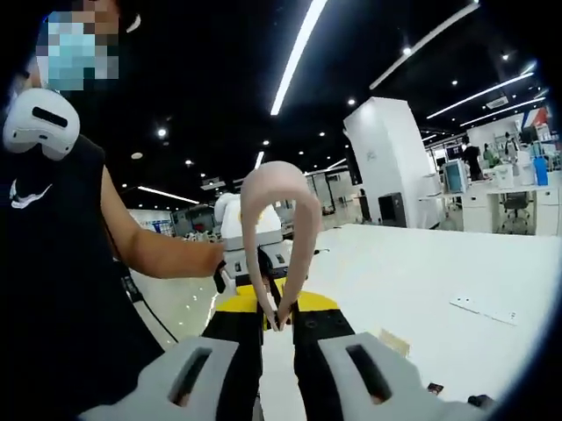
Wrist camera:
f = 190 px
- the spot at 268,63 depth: 1.768 m
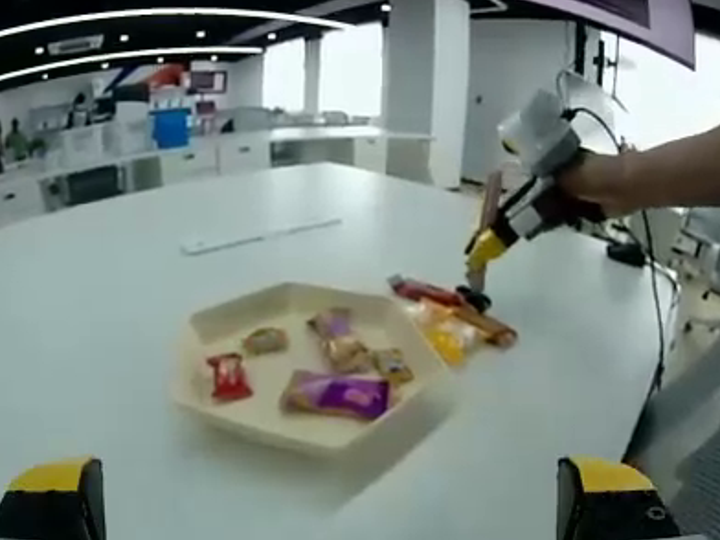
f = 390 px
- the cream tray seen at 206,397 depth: 0.262 m
